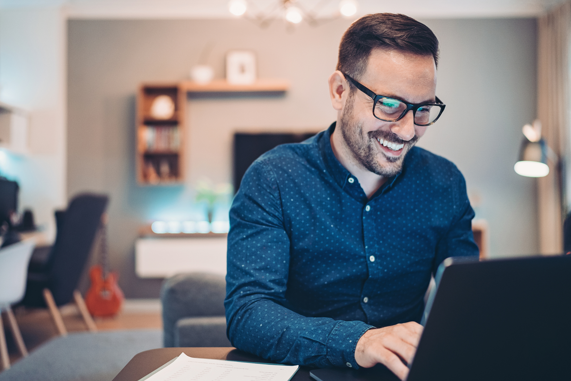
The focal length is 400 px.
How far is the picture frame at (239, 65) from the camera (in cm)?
386.1
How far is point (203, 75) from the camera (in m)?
3.744
